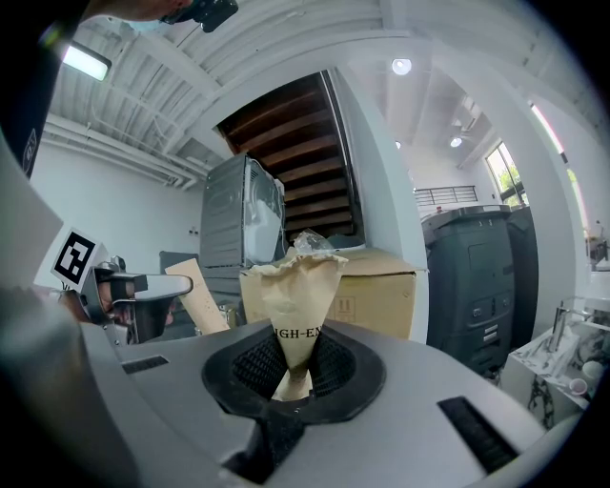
Input: The surface at (417,166) — depth?
(a) 5.13m (b) 3.27m
Output: b
Input: The surface at (194,291) — depth?
(a) 0.04m (b) 0.08m (c) 0.17m (d) 0.35m
Output: c
Input: The surface at (335,117) — depth?
(a) 1.14m (b) 2.35m (c) 4.87m (d) 10.09m
Output: a
Input: The crumpled brown wrapper near (297,295) — depth?
(a) 0.08m (b) 0.04m
Output: a
Input: The surface at (198,137) — depth?
(a) 1.20m (b) 2.56m
Output: a
Input: The surface at (427,157) — depth?
(a) 3.01m (b) 1.66m
Output: a
